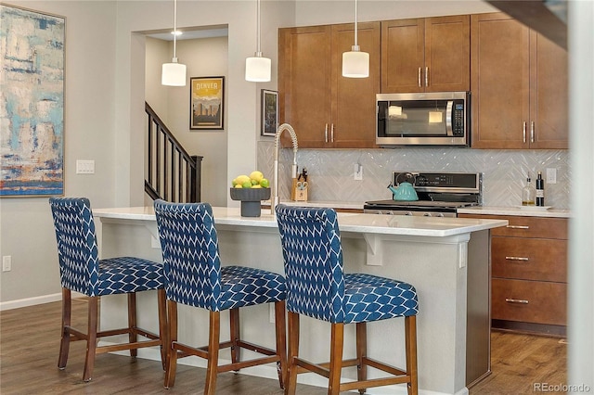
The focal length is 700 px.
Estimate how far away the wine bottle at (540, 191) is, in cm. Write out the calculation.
Endpoints: (539, 171), (540, 206)
Physical span ≈ 27.4 cm
Span in the image = √((540 − 539)² + (206 − 171)²) = 35 px
Distance from the camera = focal length × physical span / span in the image = 700 × 27.4 / 35 = 548.0 cm
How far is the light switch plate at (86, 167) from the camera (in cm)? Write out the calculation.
Endpoints: (75, 167), (95, 167)
Physical span ≈ 17.6 cm
Span in the image = 95 − 75 = 20 px
Distance from the camera = focal length × physical span / span in the image = 700 × 17.6 / 20 = 616.0 cm
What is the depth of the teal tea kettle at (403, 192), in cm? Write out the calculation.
Endpoints: (388, 189), (415, 189)
Physical span ≈ 22.6 cm
Span in the image = 415 − 388 = 27 px
Distance from the camera = focal length × physical span / span in the image = 700 × 22.6 / 27 = 585.9 cm
